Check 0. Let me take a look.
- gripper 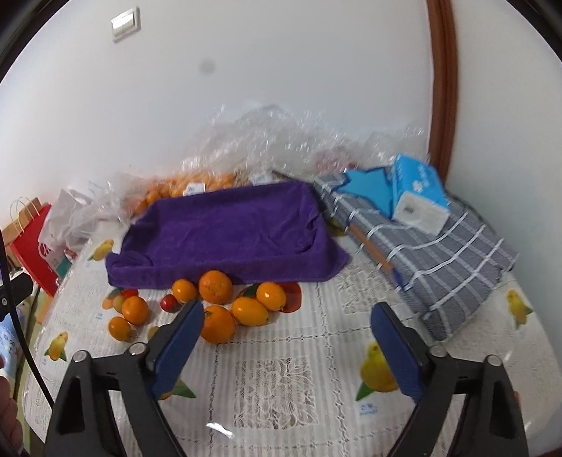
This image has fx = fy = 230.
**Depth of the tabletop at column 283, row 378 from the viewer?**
18.9 cm.

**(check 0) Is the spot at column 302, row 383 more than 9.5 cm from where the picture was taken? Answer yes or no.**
Yes.

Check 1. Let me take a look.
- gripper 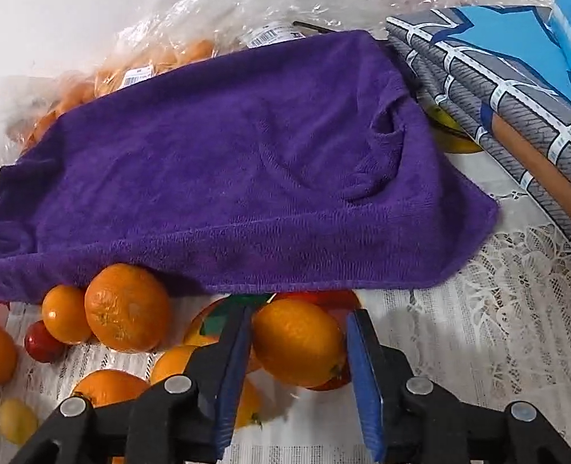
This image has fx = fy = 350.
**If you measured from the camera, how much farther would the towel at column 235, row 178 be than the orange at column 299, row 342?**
11.2 cm.

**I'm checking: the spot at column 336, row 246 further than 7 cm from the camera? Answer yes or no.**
Yes.

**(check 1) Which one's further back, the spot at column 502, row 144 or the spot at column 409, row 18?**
The spot at column 409, row 18.

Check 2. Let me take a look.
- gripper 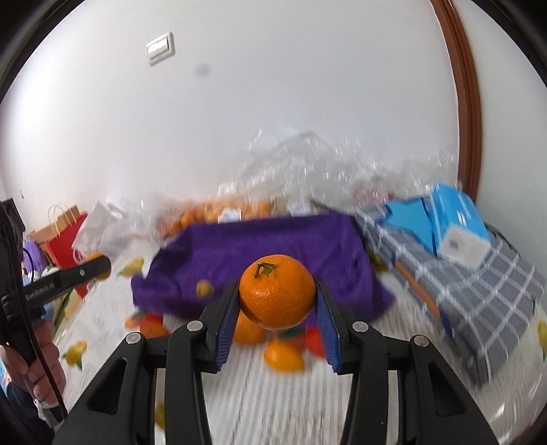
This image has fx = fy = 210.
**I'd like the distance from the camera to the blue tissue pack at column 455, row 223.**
21.1 cm.

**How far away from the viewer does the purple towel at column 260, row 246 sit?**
38.2 cm.

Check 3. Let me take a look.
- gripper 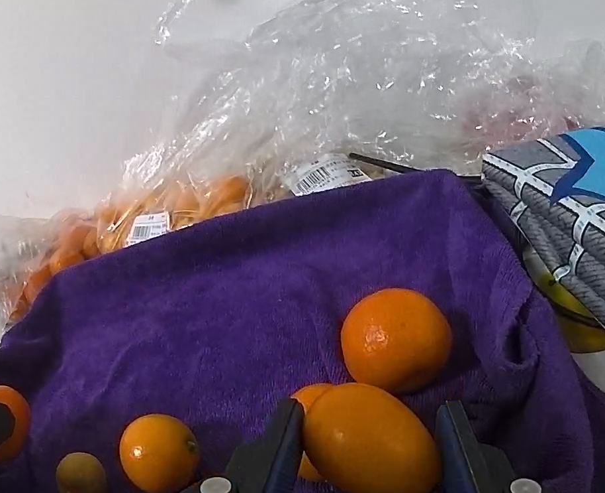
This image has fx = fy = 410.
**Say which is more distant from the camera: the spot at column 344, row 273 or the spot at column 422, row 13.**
The spot at column 422, row 13.

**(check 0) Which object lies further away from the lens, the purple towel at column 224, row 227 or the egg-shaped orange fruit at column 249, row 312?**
The purple towel.

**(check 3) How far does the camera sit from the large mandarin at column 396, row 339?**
14.0 cm.

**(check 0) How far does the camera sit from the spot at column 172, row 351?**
7.2 cm.

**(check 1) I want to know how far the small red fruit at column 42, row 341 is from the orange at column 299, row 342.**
15.3 cm.

